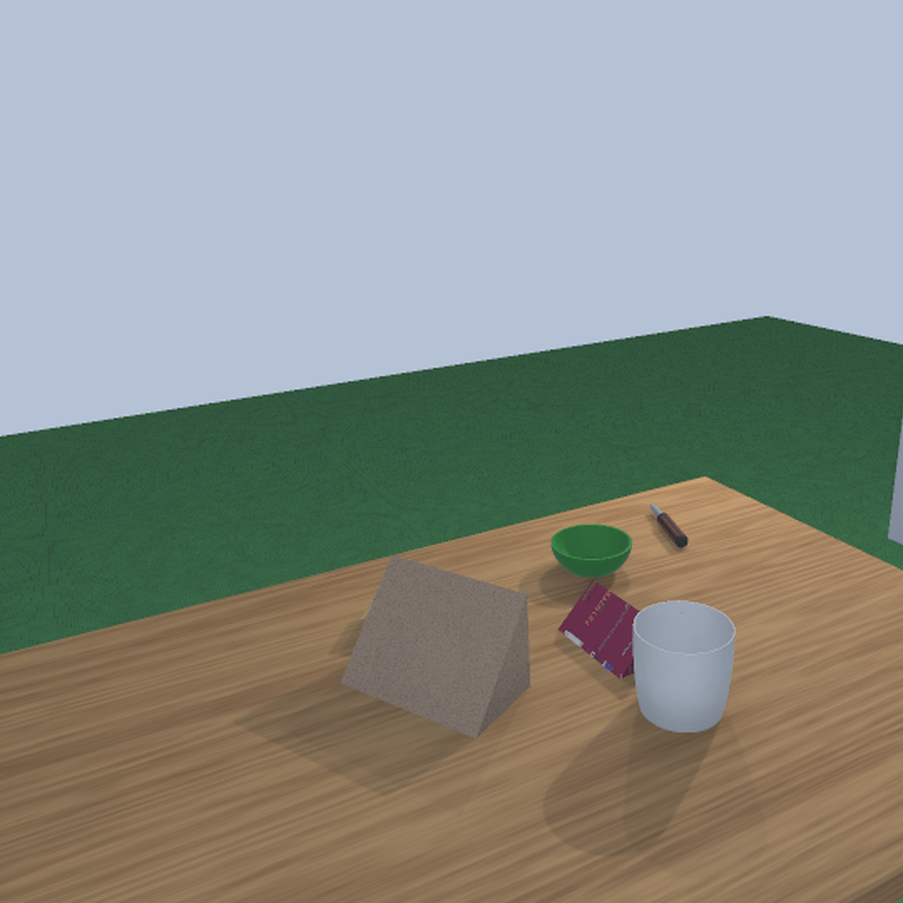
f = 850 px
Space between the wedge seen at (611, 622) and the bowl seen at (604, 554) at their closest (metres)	0.058
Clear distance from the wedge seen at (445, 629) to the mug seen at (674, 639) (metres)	0.095
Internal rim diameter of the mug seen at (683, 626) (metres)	0.083
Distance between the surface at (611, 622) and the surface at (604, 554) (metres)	0.187
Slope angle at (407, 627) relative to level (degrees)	48
